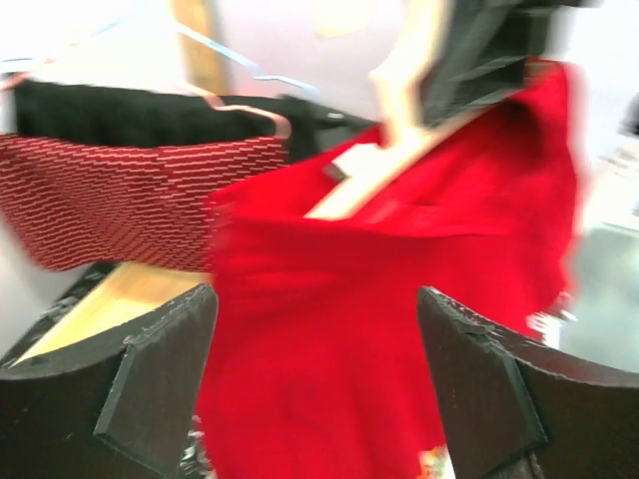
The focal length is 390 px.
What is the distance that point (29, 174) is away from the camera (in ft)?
1.76

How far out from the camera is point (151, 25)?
766 millimetres

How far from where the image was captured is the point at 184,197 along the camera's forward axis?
51.7 cm

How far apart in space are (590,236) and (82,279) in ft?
3.41

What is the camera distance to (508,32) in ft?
0.82

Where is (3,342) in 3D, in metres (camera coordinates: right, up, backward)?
(-0.556, -0.174, -0.674)

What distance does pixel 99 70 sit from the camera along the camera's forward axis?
68.9 centimetres

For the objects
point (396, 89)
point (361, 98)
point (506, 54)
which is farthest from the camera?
point (361, 98)

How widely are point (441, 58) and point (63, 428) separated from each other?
0.27 meters

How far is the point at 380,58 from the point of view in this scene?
811 millimetres

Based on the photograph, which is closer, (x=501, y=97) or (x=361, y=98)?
(x=501, y=97)

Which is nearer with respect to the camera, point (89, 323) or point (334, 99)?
point (89, 323)

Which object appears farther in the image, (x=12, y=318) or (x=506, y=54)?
(x=12, y=318)

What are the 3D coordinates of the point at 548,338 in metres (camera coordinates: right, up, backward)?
(0.386, -0.162, -0.654)

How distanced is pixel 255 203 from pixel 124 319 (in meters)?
0.57

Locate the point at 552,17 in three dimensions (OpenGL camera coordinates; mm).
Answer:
(147, 144, -245)

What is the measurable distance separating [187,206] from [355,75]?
0.53 meters

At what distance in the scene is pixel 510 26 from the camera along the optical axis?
0.25 metres

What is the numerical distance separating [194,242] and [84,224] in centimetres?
17.8

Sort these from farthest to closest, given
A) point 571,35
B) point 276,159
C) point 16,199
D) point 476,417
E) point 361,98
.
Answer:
1. point 361,98
2. point 571,35
3. point 16,199
4. point 276,159
5. point 476,417

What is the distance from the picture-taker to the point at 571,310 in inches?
27.15

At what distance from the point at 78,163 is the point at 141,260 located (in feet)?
0.66

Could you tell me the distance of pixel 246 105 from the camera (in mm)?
495
